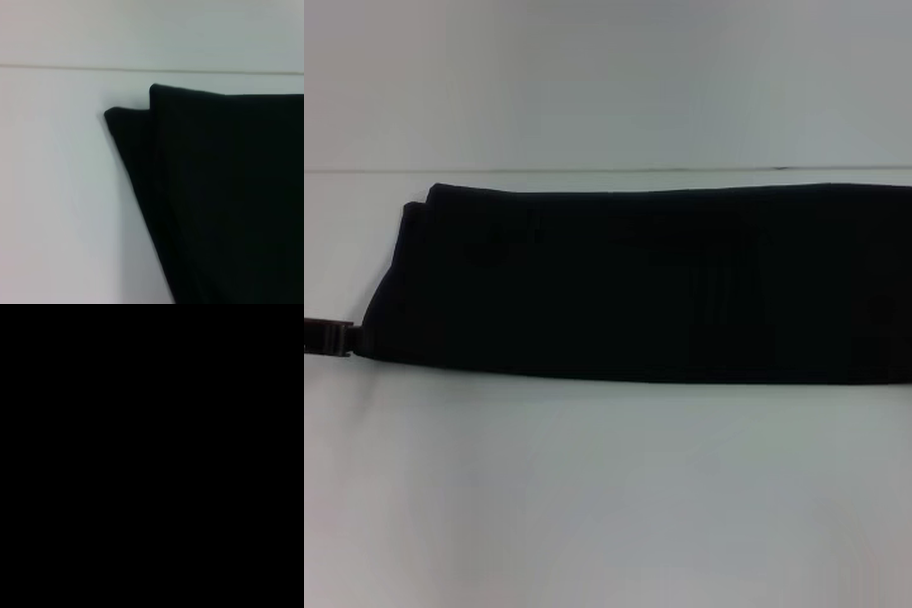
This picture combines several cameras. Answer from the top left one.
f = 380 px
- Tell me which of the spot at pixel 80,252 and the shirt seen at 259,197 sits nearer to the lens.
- The spot at pixel 80,252.
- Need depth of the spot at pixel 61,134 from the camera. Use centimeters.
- 28.0 cm.
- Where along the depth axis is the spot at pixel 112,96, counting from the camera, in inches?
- 12.7 in.
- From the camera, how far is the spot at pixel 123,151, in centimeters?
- 28.4 cm.
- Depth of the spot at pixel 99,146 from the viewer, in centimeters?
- 28.3 cm.
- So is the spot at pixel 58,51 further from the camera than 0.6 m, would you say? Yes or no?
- No.
